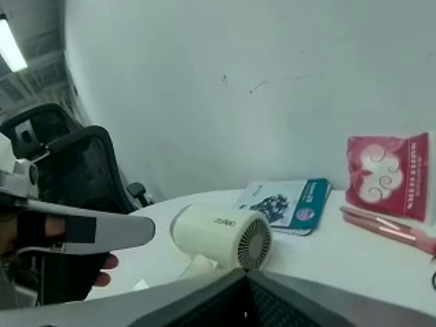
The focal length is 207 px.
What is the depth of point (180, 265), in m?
0.273
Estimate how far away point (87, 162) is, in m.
0.678
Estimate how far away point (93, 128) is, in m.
0.665
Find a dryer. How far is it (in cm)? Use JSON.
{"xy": [215, 234], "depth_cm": 20.3}
